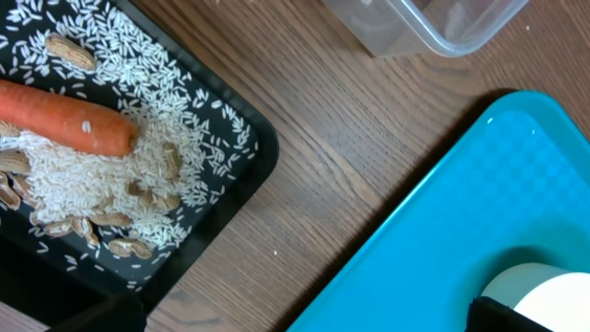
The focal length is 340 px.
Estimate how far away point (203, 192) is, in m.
0.246
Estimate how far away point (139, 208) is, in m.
0.233
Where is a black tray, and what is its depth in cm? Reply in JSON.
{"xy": [232, 199], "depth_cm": 24.5}
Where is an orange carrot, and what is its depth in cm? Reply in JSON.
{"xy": [55, 110], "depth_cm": 19.7}
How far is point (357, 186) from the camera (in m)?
0.271
